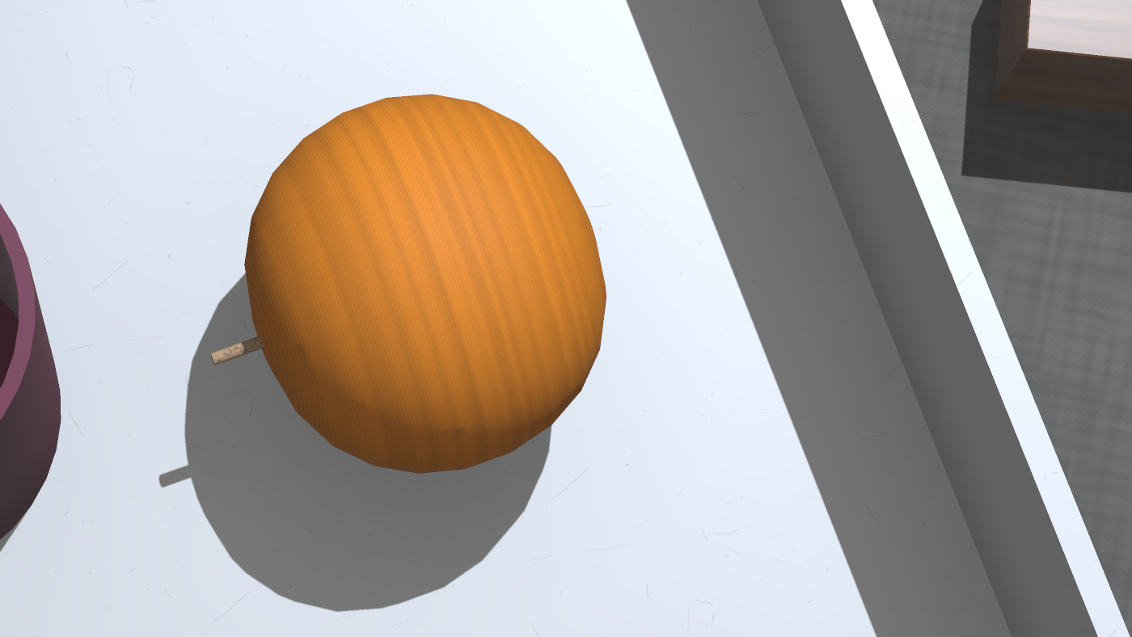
Report the depth value at pixel (913, 352). Use cm. Tell me briefly. It's about 86.3 cm away.
Give an estimate of the distance between pixel (59, 380) and pixel (593, 180). Use cm. Tell me briefly. It comes to 11.9 cm.
For the log: distance between pixel (1114, 40) and pixel (913, 352)? Use cm. Tell me briefly. That's roughly 7.6 cm.
how far away is pixel (758, 623) from the camera in this shot
Use cm. Tell me briefly. Its depth is about 86.3 cm.
Depth reading at pixel (1114, 40)? Use cm. Tell me briefly. That's 85.8 cm.
